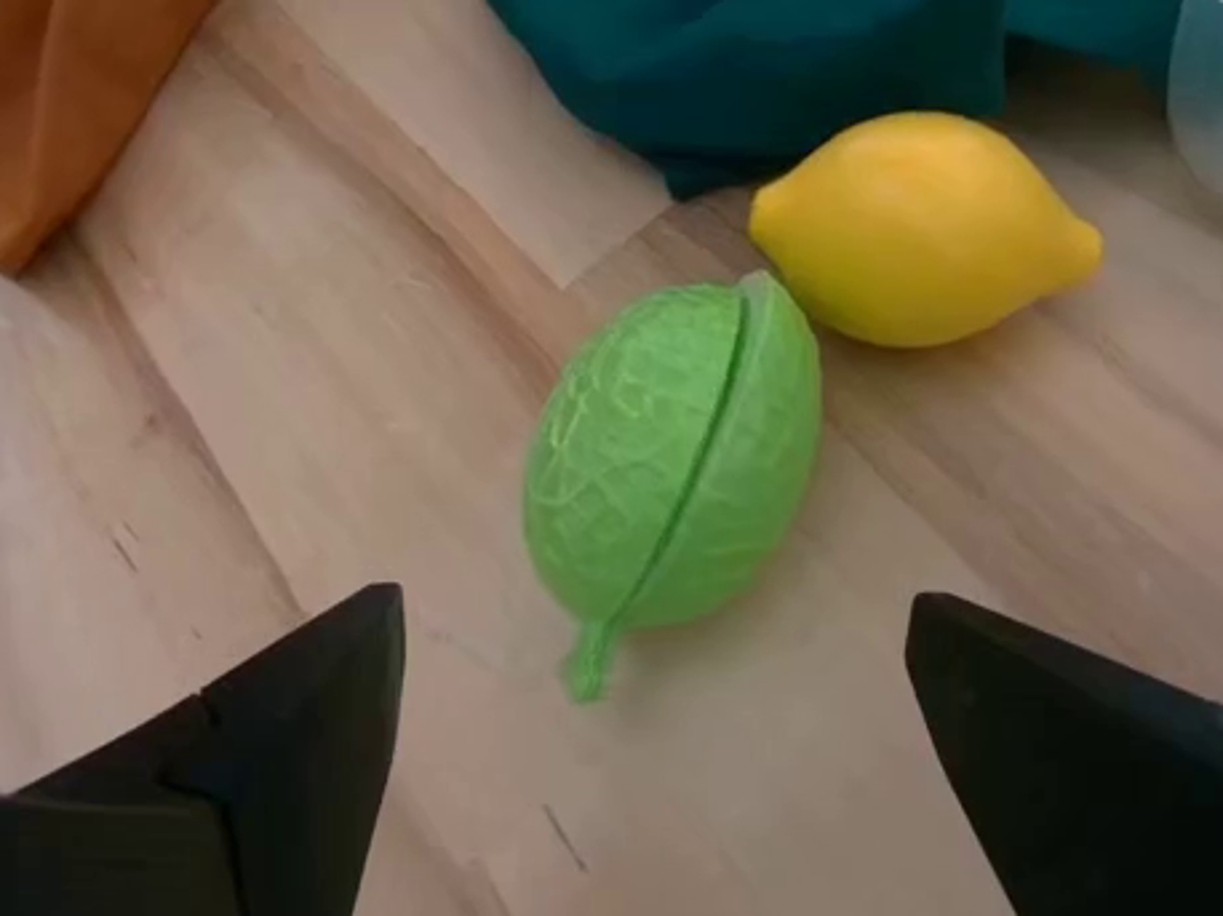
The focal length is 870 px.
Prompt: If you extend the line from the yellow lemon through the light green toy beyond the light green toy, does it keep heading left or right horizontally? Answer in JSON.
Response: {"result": "left"}

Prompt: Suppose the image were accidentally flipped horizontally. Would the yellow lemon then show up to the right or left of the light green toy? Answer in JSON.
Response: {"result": "left"}

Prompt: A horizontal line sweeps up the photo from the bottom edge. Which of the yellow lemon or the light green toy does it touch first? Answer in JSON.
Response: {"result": "the light green toy"}

